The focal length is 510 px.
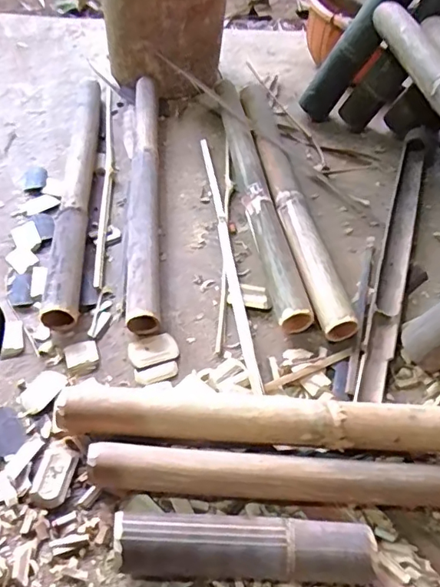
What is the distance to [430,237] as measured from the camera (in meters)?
0.907

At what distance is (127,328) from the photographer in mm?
733

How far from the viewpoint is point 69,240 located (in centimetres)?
76.6

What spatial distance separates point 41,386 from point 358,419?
0.402 m

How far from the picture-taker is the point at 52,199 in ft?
2.903

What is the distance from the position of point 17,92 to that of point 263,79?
558 millimetres

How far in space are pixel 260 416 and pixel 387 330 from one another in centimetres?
25.8

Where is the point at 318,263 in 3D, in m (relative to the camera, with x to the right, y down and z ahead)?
(0.146, -0.045, 0.785)

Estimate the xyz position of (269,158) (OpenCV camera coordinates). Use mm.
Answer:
(90, -250, 964)

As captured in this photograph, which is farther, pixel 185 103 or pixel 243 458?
pixel 185 103

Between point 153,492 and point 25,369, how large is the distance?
0.250 meters

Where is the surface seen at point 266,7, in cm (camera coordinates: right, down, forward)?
(16.9, -105.2, 191.1)

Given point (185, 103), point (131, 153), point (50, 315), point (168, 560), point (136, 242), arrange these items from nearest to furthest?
1. point (168, 560)
2. point (50, 315)
3. point (136, 242)
4. point (131, 153)
5. point (185, 103)

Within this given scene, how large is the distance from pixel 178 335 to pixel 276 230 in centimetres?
23.5

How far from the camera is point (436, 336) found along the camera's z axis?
27.16 inches

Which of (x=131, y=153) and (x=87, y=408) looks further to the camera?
(x=131, y=153)

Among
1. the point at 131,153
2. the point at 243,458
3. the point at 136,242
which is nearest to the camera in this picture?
the point at 243,458

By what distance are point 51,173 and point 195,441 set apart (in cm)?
59.1

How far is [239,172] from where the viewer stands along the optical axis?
941 millimetres

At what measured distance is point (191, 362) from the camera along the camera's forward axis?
71.8 cm

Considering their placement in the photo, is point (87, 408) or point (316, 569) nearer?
point (316, 569)

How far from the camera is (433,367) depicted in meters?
0.713

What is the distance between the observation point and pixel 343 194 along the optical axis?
3.152 feet
